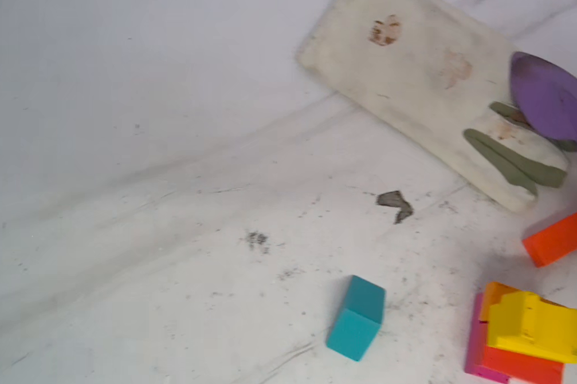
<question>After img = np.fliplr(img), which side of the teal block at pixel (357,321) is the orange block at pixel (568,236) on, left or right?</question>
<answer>left</answer>
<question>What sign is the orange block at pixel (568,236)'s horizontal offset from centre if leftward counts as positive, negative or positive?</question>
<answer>negative</answer>
